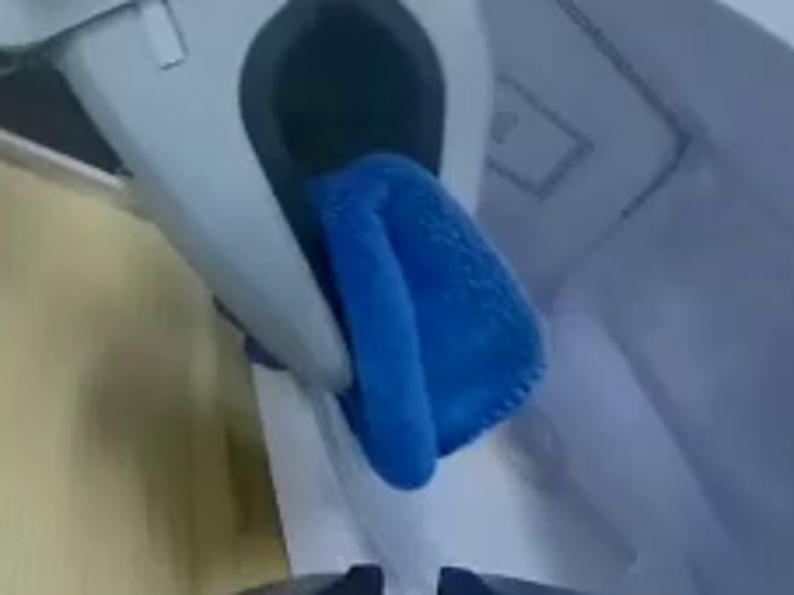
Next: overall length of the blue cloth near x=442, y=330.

78 millimeters

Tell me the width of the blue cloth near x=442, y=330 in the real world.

44 millimeters

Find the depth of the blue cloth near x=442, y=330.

136 millimeters

